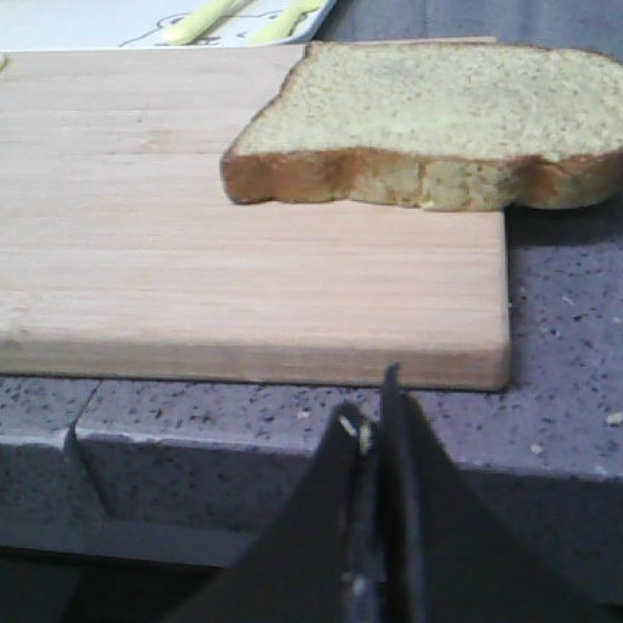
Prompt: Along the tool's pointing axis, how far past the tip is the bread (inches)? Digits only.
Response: 6.2

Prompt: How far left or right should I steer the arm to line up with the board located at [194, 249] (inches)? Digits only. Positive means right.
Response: -2.3

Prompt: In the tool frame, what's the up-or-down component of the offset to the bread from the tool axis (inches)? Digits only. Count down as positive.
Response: -1.2

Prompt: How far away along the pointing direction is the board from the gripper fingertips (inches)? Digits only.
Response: 4.6

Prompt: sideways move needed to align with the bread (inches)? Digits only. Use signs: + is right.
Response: 1.0

